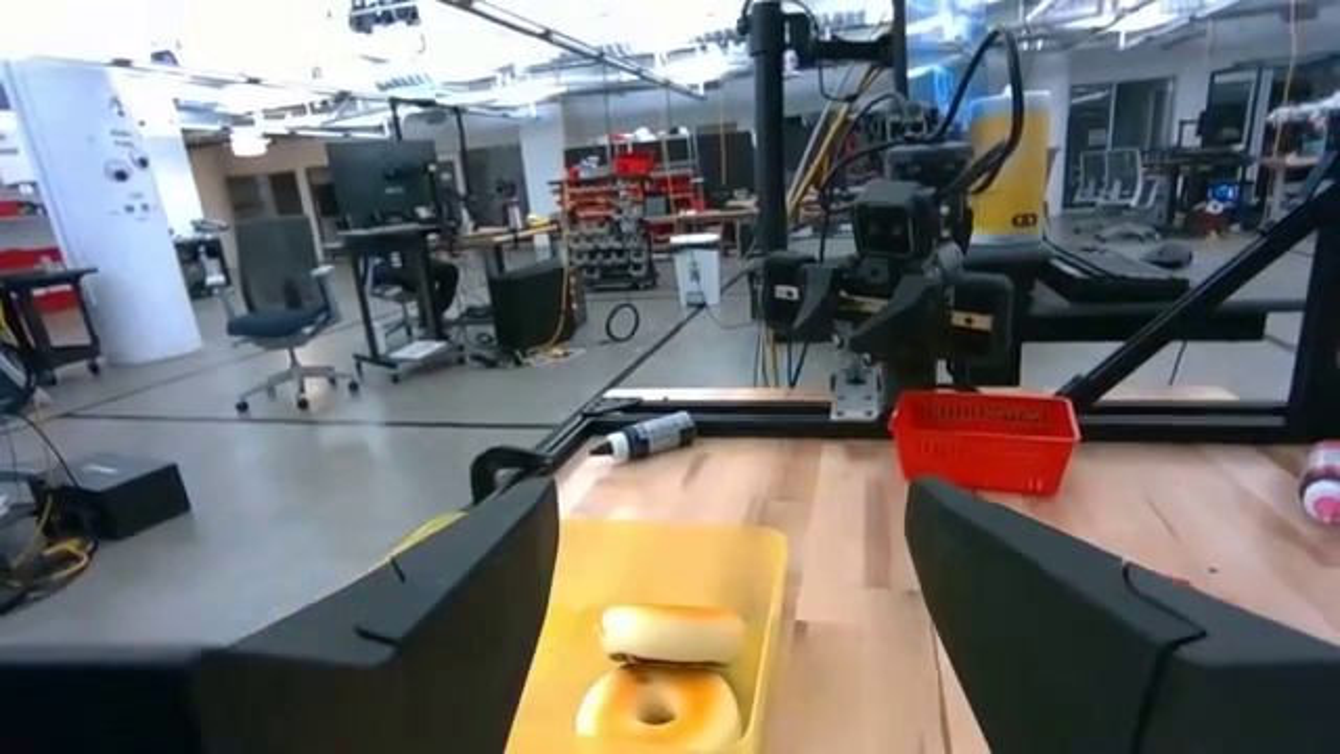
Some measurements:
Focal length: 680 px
> Please say whether the orange doughnut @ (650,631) is narrow enough for gripper fingers that open to 0.52 in. Return JSON.
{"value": false}
> Moving the orange doughnut so it sits at the yellow bin @ (1008,206): farther from the camera, or closer to the camera? Return JSON.
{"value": "farther"}
> If the yellow tray @ (631,562) were pushed to the yellow bin @ (1008,206), would it move closer to the viewer or farther from the viewer? Return JSON.
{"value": "farther"}
> Which is it in the photo: is the yellow bin @ (1008,206) up or down from the yellow tray @ (631,562)? Return JSON.
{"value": "up"}
> To be placed on the orange doughnut, does the yellow bin @ (1008,206) have to go down or up in the frame? Return JSON.
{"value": "down"}
> From the camera's view, to reach the yellow tray @ (631,562), which way must the yellow bin @ (1008,206) travel horizontally? Return JSON.
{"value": "left"}
> Which horizontal direction in the frame leads the orange doughnut to the yellow bin @ (1008,206)? Return JSON.
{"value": "right"}
